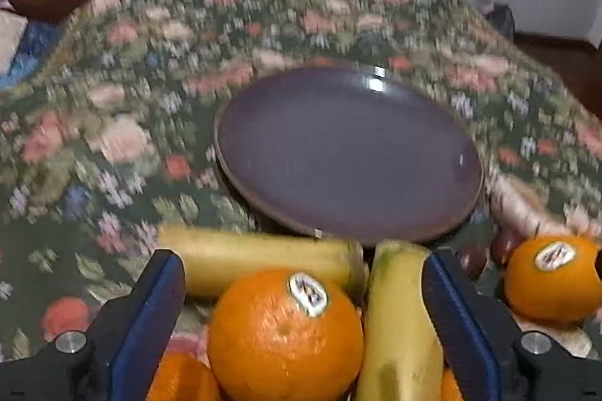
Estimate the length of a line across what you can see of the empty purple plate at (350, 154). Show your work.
Actual size ≈ 19.3 cm
Edges: (214, 124), (482, 181)
Size in the image = √((482 − 214)² + (181 − 124)²) = 274 px
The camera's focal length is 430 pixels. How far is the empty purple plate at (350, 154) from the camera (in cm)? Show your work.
Distance from the camera = focal length × actual size ÷ size in the image = 430 × 19.3 ÷ 274 = 30.3 cm
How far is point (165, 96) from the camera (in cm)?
34.2
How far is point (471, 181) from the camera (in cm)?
28.5
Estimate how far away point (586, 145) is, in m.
0.38
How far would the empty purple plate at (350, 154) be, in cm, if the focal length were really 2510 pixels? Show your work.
Distance from the camera = focal length × actual size ÷ size in the image = 2510 × 19.3 ÷ 274 = 176.8 cm
